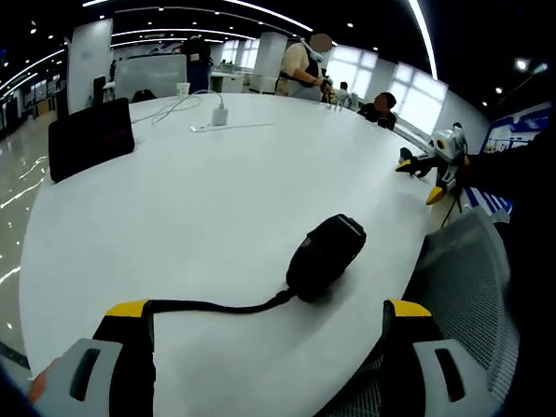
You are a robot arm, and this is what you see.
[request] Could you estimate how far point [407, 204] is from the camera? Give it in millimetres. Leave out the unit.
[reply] 461
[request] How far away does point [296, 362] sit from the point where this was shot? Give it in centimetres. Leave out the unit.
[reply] 14.8
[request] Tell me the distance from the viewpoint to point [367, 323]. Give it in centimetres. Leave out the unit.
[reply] 19.4
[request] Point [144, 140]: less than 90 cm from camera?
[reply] Yep.
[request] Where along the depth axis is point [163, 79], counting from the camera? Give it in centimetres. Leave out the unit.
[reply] 83.3
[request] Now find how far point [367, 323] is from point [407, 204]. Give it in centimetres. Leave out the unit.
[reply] 39.2
